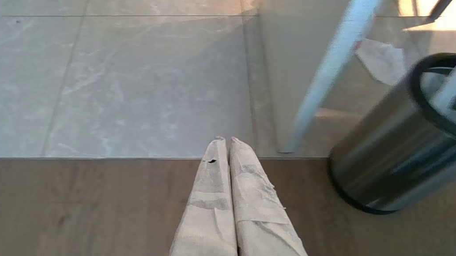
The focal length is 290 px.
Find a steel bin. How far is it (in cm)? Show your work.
Location: (393, 162)
Edges: (384, 96), (438, 188)
Apparent size = √((438 - 384)² + (188 - 96)²) = 107 px
Physical size ≈ 22.3 cm
Distance from the camera = focal length · physical size / apparent size = 290 · 22.3 / 107 = 60.4 cm
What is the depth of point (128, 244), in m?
0.706
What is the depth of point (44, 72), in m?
0.959
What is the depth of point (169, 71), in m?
0.964
